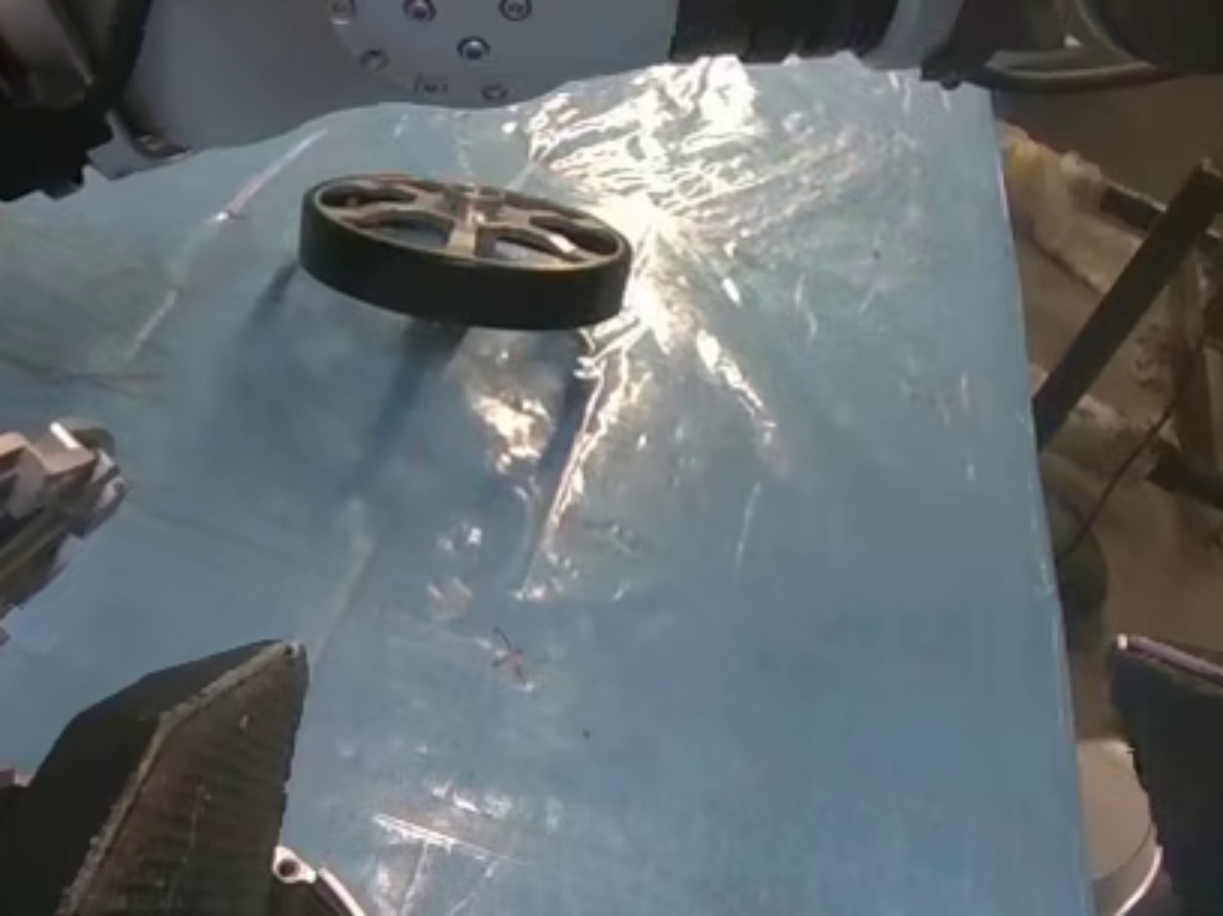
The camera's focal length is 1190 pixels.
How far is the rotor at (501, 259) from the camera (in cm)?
27.4
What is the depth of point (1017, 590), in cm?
29.6
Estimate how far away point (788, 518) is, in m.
0.289
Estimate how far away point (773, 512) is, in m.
0.289
